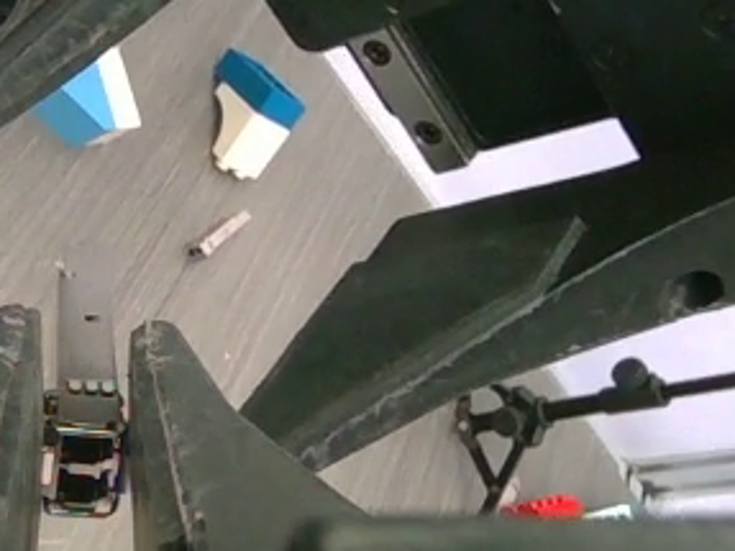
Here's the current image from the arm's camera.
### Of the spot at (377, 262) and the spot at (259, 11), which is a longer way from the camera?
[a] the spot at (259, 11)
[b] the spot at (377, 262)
a

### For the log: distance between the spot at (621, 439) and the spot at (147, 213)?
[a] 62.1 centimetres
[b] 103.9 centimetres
a

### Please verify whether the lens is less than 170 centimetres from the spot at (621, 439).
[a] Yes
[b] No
a

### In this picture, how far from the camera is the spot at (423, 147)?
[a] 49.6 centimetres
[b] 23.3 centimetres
b

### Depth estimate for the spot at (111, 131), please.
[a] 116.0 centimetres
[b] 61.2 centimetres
b

